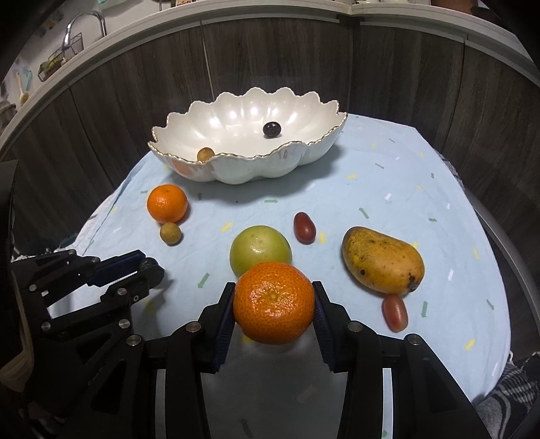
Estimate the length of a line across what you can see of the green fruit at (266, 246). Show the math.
Real span: about 4.4 cm
Opposite edges: (229, 256), (287, 241)
Span in pixels = sqrt((287 - 229)^2 + (256 - 241)^2) = 60 px
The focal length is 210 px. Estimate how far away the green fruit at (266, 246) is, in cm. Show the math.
Depth = focal length * real span / span in pixels = 210 * 4.4 / 60 = 15.4 cm
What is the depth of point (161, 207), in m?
0.19
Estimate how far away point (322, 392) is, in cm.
10.6
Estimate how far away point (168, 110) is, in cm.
44.0
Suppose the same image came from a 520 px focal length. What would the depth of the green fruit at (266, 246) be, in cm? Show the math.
Depth = focal length * real span / span in pixels = 520 * 4.4 / 60 = 38.1 cm
